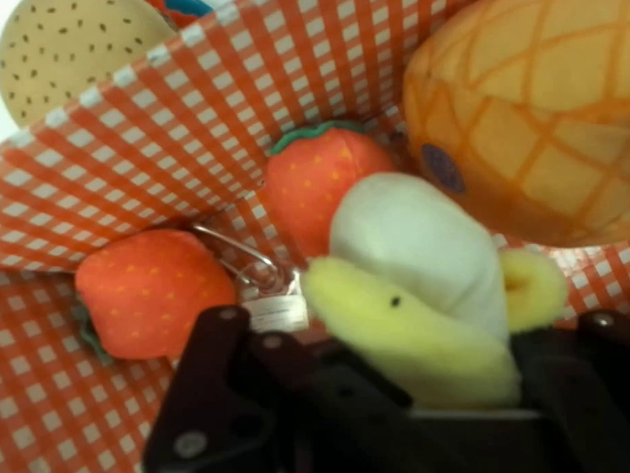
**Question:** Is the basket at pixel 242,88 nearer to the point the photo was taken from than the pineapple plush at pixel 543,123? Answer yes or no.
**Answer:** no

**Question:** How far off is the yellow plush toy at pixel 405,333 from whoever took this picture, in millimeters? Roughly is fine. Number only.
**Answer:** 106

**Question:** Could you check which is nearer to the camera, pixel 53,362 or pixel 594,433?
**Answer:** pixel 594,433

